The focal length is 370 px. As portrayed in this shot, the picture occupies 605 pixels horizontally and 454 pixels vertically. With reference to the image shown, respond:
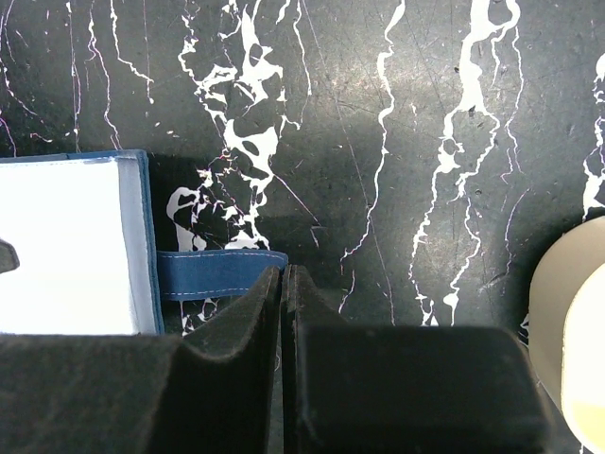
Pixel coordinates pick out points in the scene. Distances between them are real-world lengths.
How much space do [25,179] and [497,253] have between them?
0.774ft

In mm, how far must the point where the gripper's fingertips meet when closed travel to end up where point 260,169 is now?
61

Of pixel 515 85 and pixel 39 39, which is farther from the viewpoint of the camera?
pixel 39 39

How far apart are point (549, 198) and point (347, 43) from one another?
4.57 inches

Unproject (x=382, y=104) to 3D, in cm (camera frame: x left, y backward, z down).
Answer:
(-3.6, -17.0, -5.8)

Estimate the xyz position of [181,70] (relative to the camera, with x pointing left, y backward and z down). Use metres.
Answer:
(0.059, -0.180, -0.078)

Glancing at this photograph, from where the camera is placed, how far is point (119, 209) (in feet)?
0.603

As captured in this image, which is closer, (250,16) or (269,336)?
(269,336)

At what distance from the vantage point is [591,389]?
0.613 feet

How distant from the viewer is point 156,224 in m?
0.203

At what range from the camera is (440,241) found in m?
0.182

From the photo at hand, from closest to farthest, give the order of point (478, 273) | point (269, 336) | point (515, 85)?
point (269, 336) → point (515, 85) → point (478, 273)

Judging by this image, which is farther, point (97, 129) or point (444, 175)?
point (97, 129)

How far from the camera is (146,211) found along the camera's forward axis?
7.31 inches

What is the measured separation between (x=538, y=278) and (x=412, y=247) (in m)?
0.056

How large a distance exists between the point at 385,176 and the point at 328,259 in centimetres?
5.1

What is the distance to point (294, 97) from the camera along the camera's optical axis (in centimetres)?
17.5

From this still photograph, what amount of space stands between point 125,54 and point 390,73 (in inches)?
5.10

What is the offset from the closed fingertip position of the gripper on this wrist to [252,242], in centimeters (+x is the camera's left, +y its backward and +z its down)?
(1.8, -4.7, -1.0)

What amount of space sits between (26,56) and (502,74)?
0.232 m

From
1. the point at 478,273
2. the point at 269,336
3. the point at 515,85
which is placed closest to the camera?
the point at 269,336

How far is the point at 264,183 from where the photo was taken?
0.616ft

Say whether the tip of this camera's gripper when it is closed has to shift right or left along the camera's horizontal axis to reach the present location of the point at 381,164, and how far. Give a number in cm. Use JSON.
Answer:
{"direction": "right", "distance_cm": 4.5}

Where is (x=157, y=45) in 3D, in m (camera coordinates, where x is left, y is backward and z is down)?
(0.071, -0.179, -0.089)

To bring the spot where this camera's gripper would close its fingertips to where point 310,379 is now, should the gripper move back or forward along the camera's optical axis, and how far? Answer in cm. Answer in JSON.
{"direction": "back", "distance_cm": 10.6}

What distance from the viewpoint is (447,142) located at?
0.170 m

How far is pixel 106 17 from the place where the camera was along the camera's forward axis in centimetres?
17.9
